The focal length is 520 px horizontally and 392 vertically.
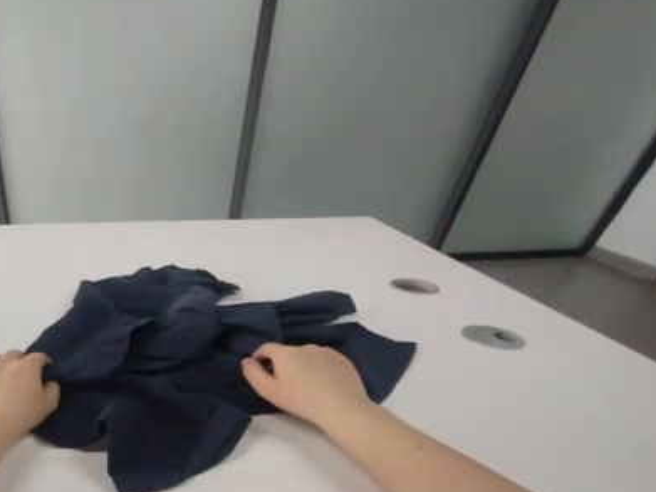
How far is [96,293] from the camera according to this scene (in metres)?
0.641

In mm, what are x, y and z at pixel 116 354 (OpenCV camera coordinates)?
(-204, 144, 496)

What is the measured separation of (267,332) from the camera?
60.1cm

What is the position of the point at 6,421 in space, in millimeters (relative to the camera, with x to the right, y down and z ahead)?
(-240, 180, 339)

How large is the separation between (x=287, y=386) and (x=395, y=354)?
8.13 inches

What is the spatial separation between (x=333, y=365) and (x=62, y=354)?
0.274 metres

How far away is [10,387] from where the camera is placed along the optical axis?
372 mm

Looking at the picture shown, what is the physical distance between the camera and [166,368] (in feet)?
1.660

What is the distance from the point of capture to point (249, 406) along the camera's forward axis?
48.3 cm

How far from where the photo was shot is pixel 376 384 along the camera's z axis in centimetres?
59.1

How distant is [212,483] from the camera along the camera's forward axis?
38.6 cm

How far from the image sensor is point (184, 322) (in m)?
0.563

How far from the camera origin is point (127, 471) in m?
0.359

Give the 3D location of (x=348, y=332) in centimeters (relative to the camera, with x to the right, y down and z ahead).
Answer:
(2.7, 14.1, 68.4)
